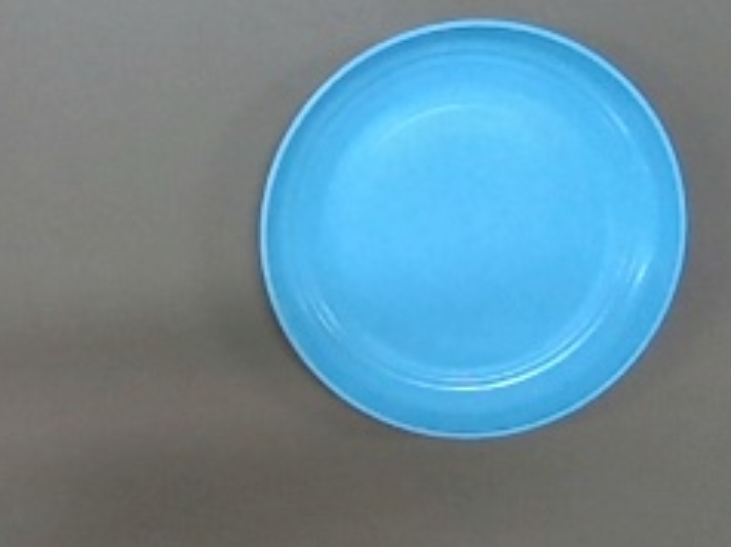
Set the gripper width for the blue plate: how wide is it? Report lengths in cm. Tell me briefly.
Approximately 19.5 cm.
